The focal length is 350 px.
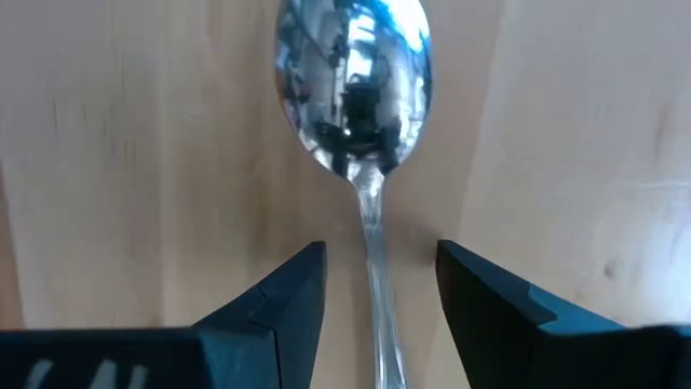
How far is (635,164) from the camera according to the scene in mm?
108

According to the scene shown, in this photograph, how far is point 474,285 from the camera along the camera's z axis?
80 mm

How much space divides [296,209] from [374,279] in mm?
33

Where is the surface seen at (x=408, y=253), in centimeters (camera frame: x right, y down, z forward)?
(1.8, 1.9, 11.3)

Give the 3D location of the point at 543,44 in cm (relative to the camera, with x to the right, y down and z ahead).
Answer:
(5.4, -4.2, 9.8)

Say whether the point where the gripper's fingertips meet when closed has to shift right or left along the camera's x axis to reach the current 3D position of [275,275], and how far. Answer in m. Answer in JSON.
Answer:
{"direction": "left", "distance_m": 0.028}

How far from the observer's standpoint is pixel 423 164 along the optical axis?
0.105 meters

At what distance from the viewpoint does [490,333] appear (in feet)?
0.239

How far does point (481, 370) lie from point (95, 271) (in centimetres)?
11.5

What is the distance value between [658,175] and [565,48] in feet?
0.170

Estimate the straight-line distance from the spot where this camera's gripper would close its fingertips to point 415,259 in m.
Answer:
0.011

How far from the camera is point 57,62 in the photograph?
9.3cm

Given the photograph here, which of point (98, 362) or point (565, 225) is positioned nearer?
point (98, 362)

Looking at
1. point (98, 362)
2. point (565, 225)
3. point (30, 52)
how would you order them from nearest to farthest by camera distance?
point (98, 362)
point (30, 52)
point (565, 225)

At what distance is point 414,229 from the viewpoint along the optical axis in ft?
0.364

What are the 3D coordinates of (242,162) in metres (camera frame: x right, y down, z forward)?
(-0.032, -0.010, 0.103)

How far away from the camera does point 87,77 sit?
95mm

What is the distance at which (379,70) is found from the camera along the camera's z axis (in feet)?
0.287

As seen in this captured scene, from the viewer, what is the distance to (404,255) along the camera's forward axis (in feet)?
0.371

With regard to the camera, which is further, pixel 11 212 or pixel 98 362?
pixel 11 212

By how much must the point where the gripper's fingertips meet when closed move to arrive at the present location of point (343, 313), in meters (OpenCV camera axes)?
(-0.013, 0.021, 0.009)

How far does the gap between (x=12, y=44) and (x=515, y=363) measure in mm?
141

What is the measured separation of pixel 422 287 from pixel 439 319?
0.046 feet

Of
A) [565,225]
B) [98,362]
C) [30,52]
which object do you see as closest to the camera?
[98,362]

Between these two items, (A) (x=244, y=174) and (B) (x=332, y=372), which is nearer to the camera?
(A) (x=244, y=174)

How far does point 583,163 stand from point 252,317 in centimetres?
10.5

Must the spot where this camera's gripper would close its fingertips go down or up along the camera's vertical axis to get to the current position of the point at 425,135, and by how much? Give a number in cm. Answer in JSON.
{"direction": "up", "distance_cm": 3.6}
